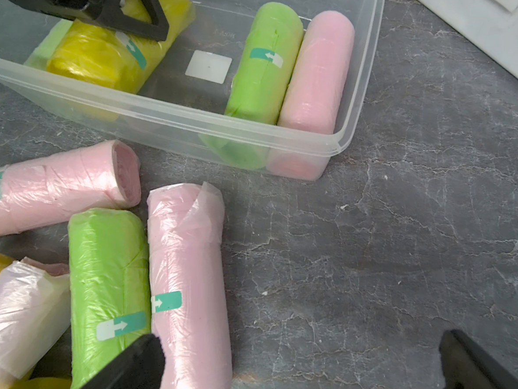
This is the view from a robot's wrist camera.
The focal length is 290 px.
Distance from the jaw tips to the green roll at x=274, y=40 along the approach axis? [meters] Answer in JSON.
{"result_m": 0.218}
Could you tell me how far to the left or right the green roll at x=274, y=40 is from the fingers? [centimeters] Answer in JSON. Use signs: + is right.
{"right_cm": -2.3}
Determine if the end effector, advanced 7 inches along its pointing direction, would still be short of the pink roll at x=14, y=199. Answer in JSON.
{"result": false}
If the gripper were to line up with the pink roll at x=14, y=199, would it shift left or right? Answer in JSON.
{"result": "left"}
